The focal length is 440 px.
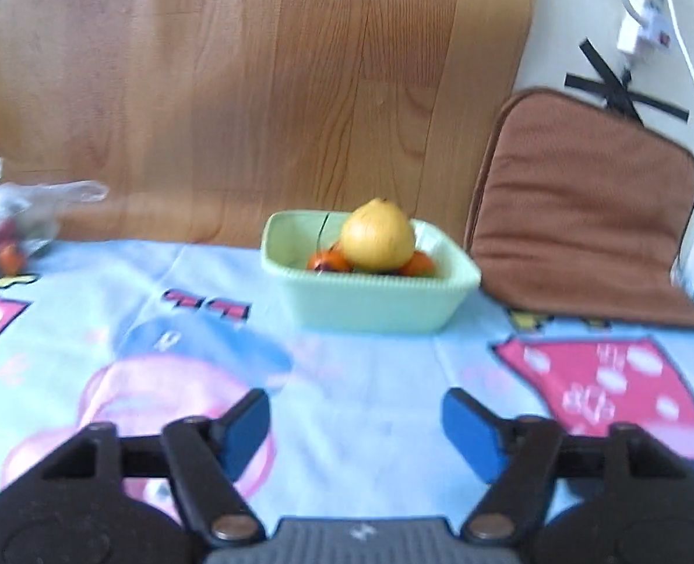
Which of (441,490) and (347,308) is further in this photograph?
(347,308)

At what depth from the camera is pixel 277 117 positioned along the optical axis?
45.4cm

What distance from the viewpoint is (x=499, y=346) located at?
1.126 feet

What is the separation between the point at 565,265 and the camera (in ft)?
1.683

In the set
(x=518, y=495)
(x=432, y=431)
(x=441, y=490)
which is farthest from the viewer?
(x=432, y=431)

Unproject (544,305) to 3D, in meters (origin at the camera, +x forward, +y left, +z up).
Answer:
(0.402, -0.197, -0.023)

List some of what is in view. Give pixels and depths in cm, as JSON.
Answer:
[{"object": "wood-grain panel", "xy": [236, 59], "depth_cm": 41.3}, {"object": "pale blue cartoon-print tablecloth", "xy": [352, 391], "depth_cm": 27.7}]

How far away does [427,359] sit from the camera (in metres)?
0.318

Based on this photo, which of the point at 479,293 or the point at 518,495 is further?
the point at 479,293

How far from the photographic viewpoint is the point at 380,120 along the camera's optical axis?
1.524 feet

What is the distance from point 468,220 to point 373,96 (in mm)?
191

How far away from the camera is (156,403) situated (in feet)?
0.794

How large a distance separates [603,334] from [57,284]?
536 mm

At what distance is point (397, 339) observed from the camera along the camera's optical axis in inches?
13.30

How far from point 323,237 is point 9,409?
0.339m

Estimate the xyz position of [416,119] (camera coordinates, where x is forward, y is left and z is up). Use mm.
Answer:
(467, -78, 186)

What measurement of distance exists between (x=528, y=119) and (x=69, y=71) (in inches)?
21.99

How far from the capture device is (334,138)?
475 mm
